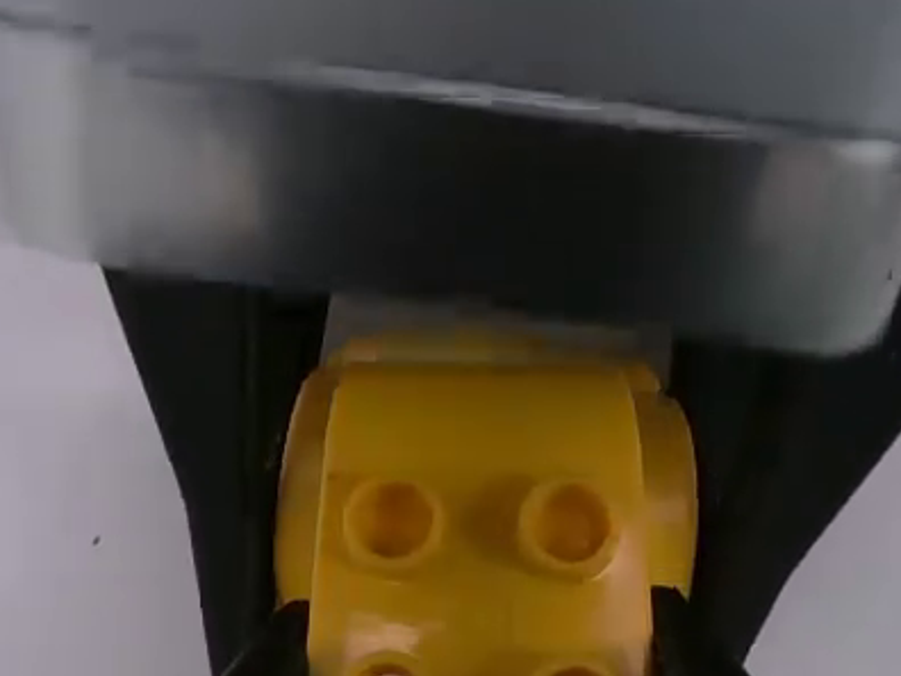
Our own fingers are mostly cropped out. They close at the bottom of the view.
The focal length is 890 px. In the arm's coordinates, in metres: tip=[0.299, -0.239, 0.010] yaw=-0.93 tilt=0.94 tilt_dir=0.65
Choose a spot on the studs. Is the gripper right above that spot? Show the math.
Studs: at (567, 529)
Going straight down, the gripper lands at: (479, 647)
Error right in the picture ≈ 0.009 m
Error up in the picture ≈ 0.008 m
Picture right, in the arm's axes = (cos(yaw), sin(yaw)) = (cos(-0.93), sin(-0.93)) = (0.598, -0.802)
Picture up, in the arm's axes = (-sin(yaw), cos(yaw)) = (0.802, 0.598)
Move = error right · picture right + error up · picture up = 0.009 · (0.598, -0.802) + 0.008 · (0.802, 0.598) = (0.012, -0.002) m
Goal = tip + move = (0.299, -0.239) + (0.012, -0.002) = (0.311, -0.241) m
Distance to move = √(0.012² + (-0.002)²) = 0.012 m
Lined up (within 0.02 m)? 0.012 < 0.02, so yes
